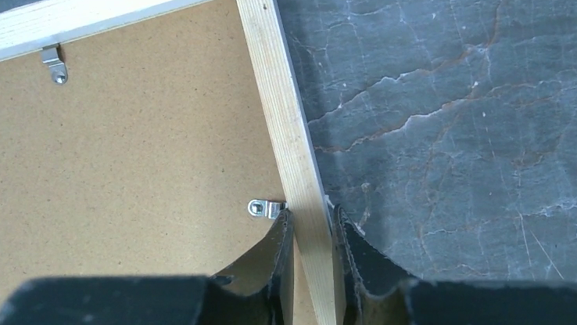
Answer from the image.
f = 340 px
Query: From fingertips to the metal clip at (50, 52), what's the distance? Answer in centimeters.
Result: 14.4 centimeters
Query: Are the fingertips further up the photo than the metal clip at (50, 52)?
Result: no
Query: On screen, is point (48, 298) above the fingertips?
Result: no
